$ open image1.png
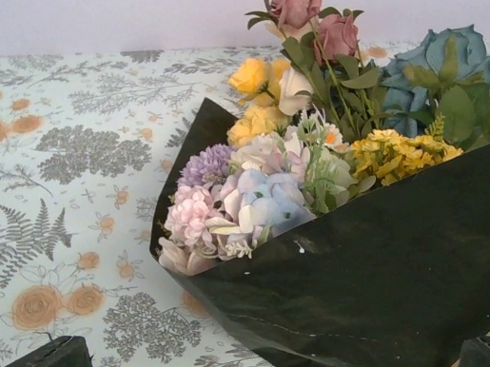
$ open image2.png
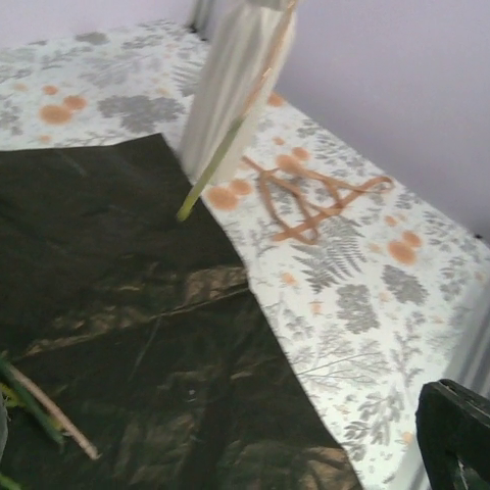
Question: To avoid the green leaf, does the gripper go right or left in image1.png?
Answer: left

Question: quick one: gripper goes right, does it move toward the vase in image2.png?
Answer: yes

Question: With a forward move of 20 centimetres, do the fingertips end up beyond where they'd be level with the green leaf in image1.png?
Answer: no

